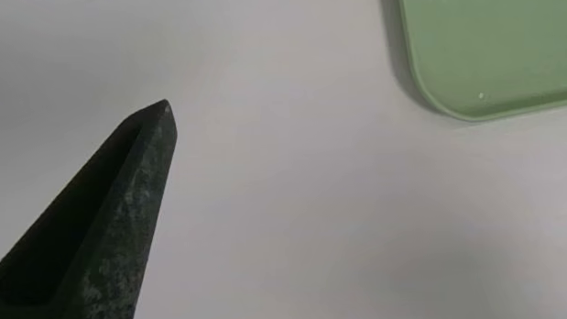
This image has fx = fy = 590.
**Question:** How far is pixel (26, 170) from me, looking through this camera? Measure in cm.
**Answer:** 29.4cm.

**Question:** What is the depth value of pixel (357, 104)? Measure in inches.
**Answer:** 11.9in.

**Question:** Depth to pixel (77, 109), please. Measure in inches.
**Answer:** 11.5in.

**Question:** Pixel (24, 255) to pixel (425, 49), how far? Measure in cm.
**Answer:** 24.9cm.

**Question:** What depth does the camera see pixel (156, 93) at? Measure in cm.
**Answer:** 29.5cm.

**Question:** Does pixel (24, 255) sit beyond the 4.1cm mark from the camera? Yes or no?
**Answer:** Yes.

